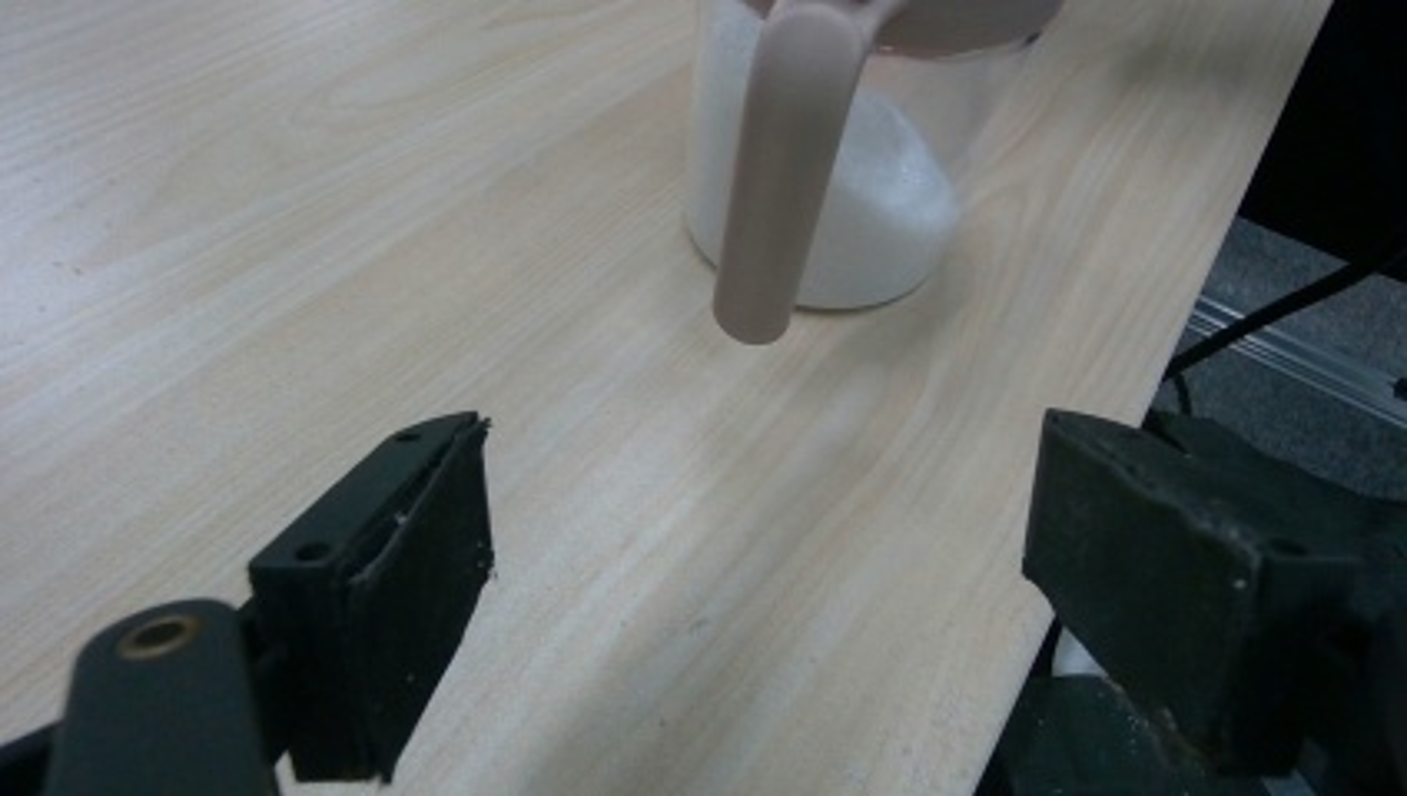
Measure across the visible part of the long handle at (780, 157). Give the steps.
Real size ≈ 1.8 cm
Endpoints: (739, 142), (830, 175)
Size in pixels = sqrt((830 - 739)^2 + (175 - 142)^2) = 97 px
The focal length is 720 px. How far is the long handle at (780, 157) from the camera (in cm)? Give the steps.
Depth = focal length * real size / size in pixels = 720 * 1.8 / 97 = 13.4 cm
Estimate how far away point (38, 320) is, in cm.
17.7
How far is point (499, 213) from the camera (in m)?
0.215
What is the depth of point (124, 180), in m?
0.209
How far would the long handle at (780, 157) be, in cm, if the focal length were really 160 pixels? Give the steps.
Depth = focal length * real size / size in pixels = 160 * 1.8 / 97 = 3.0 cm
